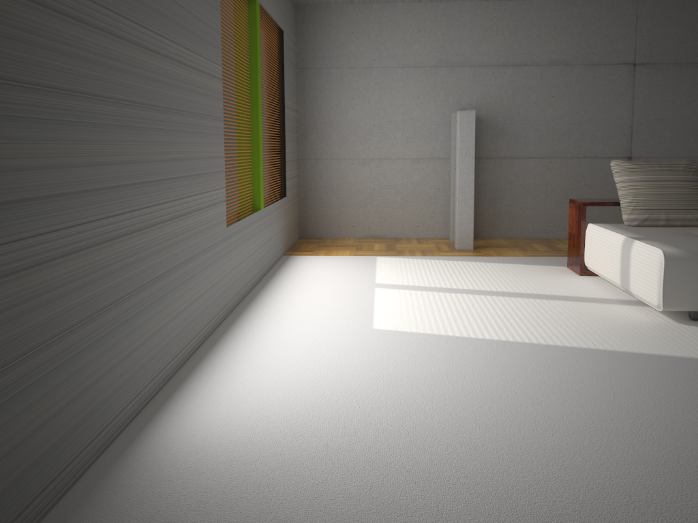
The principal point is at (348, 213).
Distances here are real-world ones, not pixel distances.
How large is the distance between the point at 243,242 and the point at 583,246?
3.23 metres

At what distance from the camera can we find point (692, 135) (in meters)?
7.93

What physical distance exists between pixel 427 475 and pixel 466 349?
1.51 m

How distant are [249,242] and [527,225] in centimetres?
443

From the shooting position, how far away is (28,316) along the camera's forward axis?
6.42 feet

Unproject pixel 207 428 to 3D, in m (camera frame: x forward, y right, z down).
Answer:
(2.70, -0.63, 0.96)

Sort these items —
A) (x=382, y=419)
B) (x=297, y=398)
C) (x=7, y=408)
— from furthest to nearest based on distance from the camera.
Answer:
(x=297, y=398)
(x=382, y=419)
(x=7, y=408)

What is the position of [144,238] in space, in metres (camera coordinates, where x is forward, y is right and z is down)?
(2.91, -0.99, 0.12)

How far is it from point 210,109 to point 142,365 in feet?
5.98

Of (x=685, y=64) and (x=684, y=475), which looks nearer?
(x=684, y=475)

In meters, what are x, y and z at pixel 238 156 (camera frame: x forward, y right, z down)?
(5.66, -1.03, -0.54)

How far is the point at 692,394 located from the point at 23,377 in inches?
118

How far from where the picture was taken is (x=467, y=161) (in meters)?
7.19

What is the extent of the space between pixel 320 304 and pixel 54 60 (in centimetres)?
310

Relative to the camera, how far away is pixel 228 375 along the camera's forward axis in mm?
3323

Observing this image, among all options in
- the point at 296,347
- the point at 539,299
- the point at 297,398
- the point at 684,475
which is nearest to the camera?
the point at 684,475

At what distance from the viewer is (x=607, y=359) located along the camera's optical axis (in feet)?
11.6

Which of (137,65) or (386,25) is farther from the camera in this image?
(386,25)

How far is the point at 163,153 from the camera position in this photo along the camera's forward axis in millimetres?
3162

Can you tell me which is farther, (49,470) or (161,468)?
(161,468)

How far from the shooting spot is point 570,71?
26.0 feet

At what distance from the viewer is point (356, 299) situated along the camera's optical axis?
497 centimetres

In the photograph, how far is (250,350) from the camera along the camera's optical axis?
374 cm
